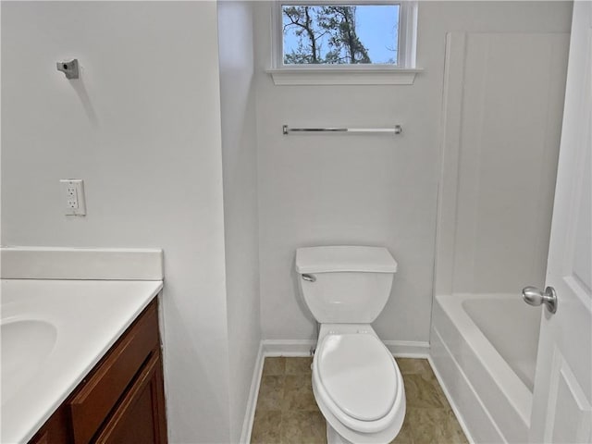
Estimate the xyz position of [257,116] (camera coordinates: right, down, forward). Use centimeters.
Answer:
(-19, -52, 228)

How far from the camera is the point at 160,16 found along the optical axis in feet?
4.33

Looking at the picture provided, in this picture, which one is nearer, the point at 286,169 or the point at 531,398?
the point at 531,398

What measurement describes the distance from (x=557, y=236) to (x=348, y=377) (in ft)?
2.94

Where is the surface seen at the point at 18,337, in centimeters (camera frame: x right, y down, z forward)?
(-71, 30, 119)

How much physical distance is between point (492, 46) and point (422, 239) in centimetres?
98

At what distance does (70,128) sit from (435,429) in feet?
6.00

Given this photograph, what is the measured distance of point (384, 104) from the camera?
2.26 metres

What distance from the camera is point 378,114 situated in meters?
2.27

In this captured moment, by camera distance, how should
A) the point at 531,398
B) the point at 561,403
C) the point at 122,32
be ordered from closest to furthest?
the point at 561,403 → the point at 122,32 → the point at 531,398

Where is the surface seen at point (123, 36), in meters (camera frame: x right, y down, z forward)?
(-0.50, -0.53, 1.34)

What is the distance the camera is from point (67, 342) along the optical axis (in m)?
1.08

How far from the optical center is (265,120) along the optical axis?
2.29 meters

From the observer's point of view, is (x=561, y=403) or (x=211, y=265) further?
(x=211, y=265)

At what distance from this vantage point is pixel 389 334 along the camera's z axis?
2.57 metres

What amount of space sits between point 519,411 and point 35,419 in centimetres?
146

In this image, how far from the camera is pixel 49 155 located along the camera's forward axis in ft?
4.64

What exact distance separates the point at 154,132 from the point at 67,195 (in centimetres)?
34

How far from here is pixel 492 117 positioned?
7.46 ft

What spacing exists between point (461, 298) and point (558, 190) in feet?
4.53

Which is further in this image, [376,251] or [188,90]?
[376,251]

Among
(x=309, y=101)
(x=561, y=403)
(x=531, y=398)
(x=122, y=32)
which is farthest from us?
(x=309, y=101)

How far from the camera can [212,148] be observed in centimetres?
138
